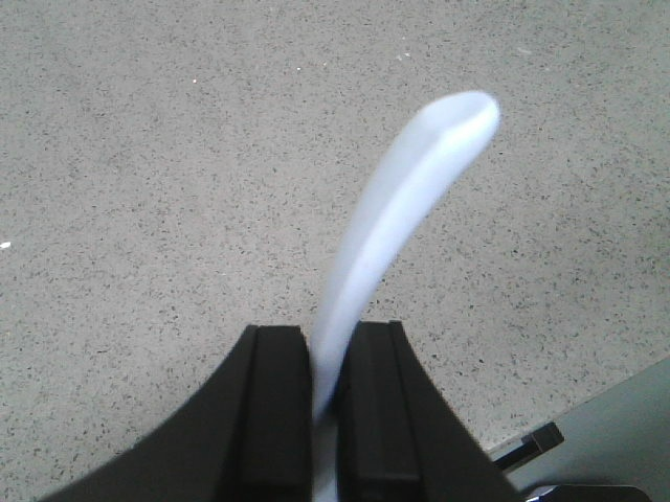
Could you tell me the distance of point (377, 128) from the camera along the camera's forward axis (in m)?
0.41

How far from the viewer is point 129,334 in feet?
1.10

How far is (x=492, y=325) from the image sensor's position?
0.34 meters

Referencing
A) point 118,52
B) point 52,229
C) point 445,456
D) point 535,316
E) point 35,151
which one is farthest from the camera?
point 118,52

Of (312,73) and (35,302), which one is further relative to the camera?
(312,73)

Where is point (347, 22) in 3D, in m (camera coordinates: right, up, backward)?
(0.021, 0.183, -0.464)

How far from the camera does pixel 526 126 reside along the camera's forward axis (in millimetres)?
408

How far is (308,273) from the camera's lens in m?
0.35

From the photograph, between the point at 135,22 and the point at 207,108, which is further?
the point at 135,22

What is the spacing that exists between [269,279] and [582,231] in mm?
221

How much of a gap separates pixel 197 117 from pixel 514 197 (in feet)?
0.83

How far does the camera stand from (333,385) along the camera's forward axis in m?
0.10

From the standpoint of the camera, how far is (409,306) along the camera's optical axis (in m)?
0.34

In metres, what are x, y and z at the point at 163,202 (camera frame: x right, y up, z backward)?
(-0.117, 0.019, -0.380)

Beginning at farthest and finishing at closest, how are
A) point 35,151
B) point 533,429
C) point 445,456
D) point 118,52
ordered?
point 118,52
point 35,151
point 533,429
point 445,456

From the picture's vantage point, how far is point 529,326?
335 mm

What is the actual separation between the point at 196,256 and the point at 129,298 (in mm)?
51

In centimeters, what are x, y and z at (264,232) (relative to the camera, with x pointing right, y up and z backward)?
(-4.2, -0.4, -36.8)

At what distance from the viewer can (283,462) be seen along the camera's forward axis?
0.07m

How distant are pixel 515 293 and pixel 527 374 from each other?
2.08 inches

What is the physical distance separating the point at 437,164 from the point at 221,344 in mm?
275

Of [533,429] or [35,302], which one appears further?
[35,302]

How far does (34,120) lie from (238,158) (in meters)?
0.17
